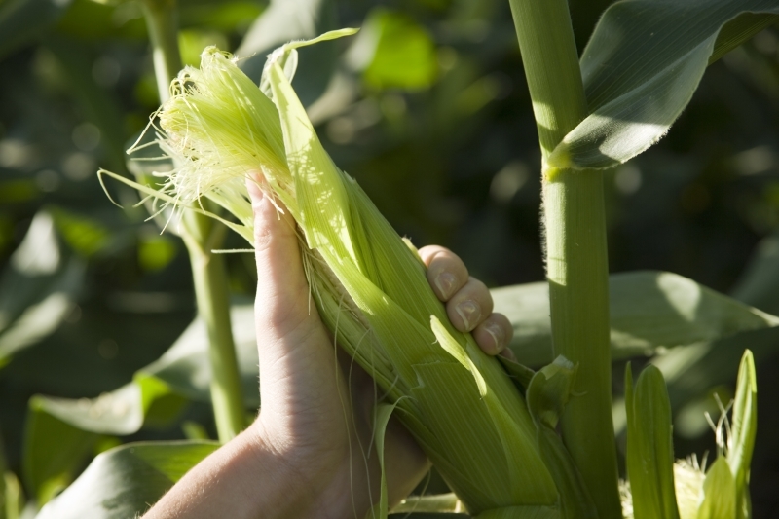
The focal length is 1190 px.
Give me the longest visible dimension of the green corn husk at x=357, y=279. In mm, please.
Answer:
235 millimetres
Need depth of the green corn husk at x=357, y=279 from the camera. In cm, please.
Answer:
48.1 centimetres
